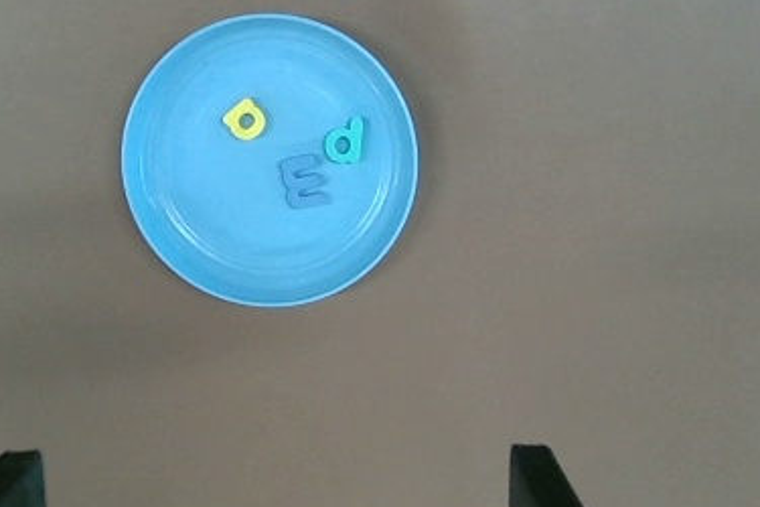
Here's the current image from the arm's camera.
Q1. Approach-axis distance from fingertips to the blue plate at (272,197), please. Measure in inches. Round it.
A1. 15 inches

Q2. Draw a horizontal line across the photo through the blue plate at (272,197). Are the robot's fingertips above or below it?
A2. below

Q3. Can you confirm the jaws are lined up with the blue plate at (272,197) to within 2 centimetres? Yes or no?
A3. no

